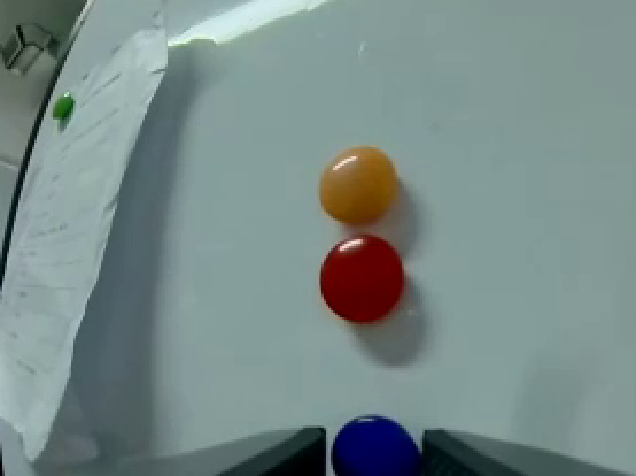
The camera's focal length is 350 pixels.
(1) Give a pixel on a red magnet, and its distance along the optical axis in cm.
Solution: 361,279, 11.1 centimeters
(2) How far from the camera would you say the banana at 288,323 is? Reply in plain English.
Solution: I don't see any banana in this image.
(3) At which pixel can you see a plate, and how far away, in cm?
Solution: This photo doesn't show any plate.
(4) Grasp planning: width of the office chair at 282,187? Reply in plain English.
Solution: This photo doesn't show any office chair.
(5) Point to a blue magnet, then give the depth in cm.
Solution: 375,458, 10.8 centimeters
